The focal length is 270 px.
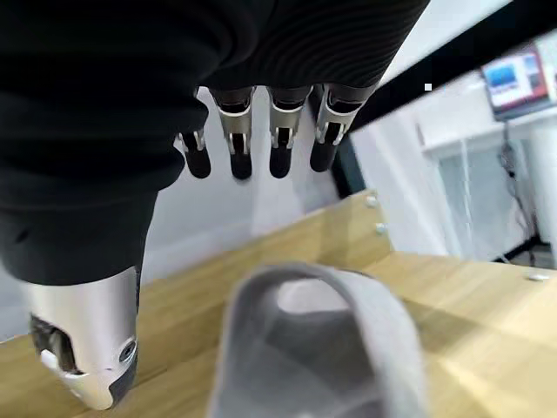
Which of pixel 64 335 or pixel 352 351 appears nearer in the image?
pixel 64 335

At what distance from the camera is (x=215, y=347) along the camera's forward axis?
0.153m

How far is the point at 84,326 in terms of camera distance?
68 millimetres

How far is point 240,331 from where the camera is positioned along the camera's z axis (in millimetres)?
98

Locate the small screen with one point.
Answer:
(514, 80)

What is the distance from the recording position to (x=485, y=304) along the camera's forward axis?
4.75 inches

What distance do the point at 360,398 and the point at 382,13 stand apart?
0.110m

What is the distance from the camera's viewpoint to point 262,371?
10.8 centimetres

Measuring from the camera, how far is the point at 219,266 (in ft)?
0.506

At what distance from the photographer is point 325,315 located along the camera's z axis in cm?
9.9

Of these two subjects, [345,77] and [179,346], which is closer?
[345,77]

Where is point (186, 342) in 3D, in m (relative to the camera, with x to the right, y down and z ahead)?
(-0.042, 0.065, 0.149)

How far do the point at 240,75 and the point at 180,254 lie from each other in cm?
14.8

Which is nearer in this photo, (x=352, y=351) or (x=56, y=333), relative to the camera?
(x=56, y=333)

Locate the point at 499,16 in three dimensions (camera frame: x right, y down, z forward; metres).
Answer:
(0.148, -0.130, 0.169)

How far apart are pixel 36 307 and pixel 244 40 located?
0.078 meters

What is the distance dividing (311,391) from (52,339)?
8.1 cm

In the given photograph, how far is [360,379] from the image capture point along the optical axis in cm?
9.6
